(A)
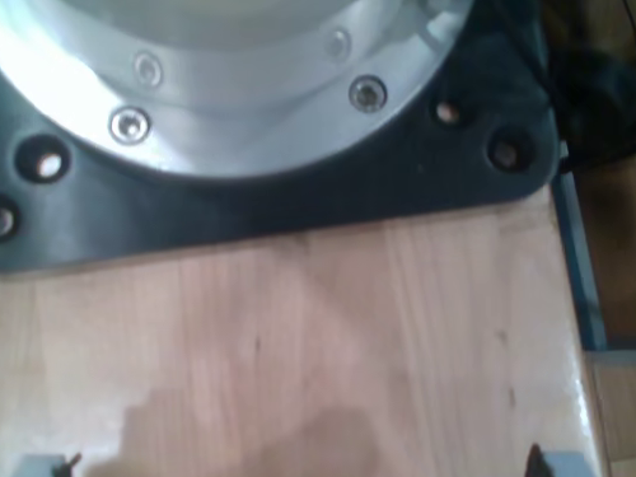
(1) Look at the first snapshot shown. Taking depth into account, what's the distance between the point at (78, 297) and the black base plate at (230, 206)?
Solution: 4.2 cm
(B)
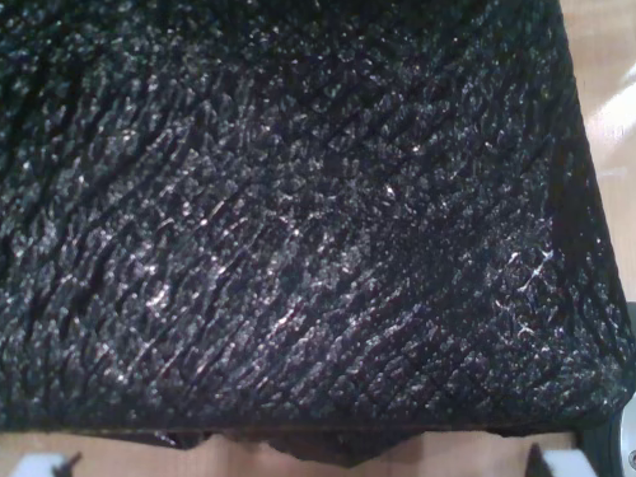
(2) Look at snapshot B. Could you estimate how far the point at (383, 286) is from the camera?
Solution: 25.3 cm
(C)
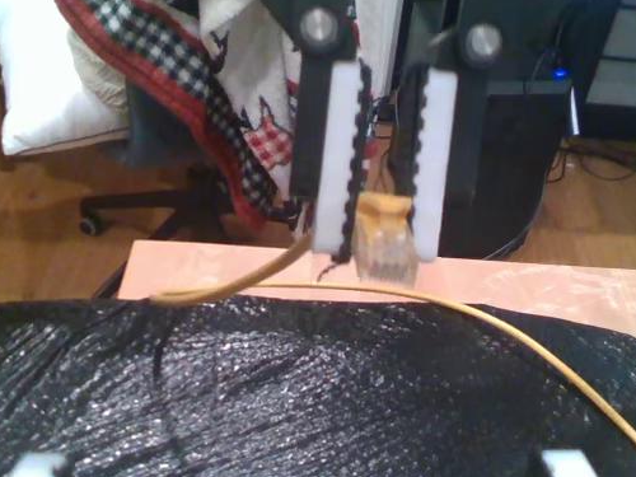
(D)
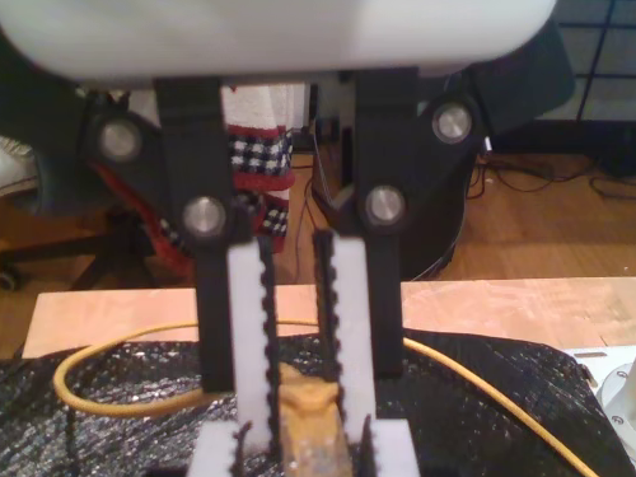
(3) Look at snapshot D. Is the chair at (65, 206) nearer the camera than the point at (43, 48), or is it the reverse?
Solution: the point at (43, 48)
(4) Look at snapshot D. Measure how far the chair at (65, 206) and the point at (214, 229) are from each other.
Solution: 119.4 cm
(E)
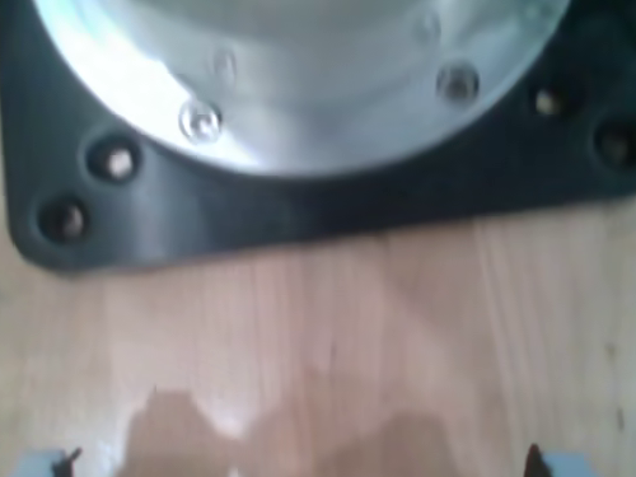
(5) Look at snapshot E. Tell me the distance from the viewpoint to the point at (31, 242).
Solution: 17.2 cm
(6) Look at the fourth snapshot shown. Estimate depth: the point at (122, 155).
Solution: 13.5 cm
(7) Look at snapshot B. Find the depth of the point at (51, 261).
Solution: 24.4 cm
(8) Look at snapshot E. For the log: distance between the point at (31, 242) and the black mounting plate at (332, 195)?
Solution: 6.7 cm
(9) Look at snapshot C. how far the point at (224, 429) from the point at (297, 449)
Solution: 4.6 cm
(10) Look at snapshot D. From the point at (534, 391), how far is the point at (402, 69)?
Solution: 44.9 cm
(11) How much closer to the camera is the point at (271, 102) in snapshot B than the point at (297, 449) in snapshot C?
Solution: 18.1 cm
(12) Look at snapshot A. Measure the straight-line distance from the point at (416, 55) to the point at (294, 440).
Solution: 9.4 cm
